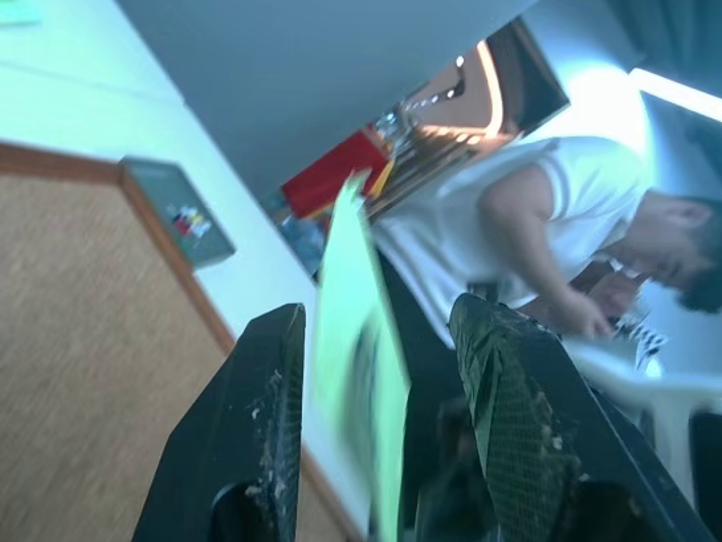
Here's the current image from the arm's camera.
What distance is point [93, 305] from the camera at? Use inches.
It's roughly 9.2 in from the lens.

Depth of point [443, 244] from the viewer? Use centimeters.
95.3 cm or so.

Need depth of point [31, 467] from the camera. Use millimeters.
Approximately 161 mm.

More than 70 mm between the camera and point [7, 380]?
Yes

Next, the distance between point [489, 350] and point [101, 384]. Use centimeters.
18.3 cm

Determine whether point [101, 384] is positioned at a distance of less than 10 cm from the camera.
No

